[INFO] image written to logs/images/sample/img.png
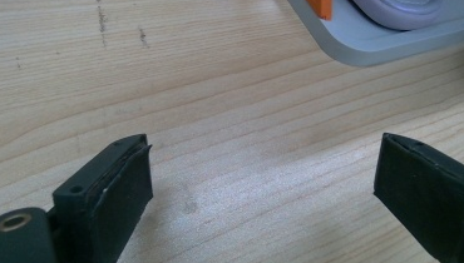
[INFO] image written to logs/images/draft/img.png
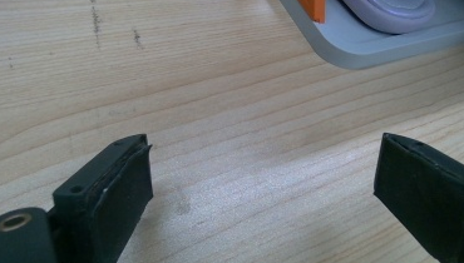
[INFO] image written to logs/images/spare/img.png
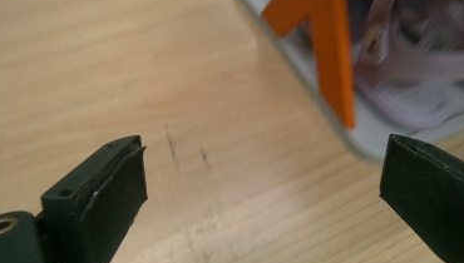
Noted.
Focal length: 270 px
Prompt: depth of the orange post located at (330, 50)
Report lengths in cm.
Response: It's 17.8 cm away.

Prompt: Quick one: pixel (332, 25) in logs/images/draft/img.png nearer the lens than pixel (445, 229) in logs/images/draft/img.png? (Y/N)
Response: N

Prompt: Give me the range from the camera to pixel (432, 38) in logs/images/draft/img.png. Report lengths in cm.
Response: About 16.8 cm.

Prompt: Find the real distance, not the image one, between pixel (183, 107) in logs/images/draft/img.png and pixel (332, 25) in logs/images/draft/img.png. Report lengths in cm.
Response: Roughly 10.3 cm in a straight line.

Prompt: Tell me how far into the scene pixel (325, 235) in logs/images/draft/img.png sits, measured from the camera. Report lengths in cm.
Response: Looks like 11.4 cm.

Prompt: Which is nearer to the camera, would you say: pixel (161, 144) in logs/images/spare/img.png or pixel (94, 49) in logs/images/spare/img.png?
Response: Pixel (161, 144) in logs/images/spare/img.png is closer to the camera.

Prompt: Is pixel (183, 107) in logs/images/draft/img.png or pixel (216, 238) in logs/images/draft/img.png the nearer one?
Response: Should be pixel (216, 238) in logs/images/draft/img.png.

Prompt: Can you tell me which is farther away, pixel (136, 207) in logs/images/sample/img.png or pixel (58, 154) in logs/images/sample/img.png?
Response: Pixel (58, 154) in logs/images/sample/img.png is the more distant one.

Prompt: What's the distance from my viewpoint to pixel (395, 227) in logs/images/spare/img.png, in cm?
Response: Roughly 17.0 cm from the viewpoint.

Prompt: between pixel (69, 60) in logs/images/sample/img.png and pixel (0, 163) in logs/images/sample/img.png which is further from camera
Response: I'd go with pixel (69, 60) in logs/images/sample/img.png.

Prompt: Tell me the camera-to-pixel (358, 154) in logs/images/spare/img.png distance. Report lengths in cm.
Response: Estimated at 19.4 cm.

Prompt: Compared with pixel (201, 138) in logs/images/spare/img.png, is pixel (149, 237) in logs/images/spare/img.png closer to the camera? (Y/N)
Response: Y

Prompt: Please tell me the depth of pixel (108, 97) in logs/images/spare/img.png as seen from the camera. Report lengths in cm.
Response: About 22.7 cm.

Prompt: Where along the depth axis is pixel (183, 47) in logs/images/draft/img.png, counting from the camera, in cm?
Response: Pixel (183, 47) in logs/images/draft/img.png sits about 15.5 cm away.

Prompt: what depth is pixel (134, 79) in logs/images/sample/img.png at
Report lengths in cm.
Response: Roughly 13.9 cm.

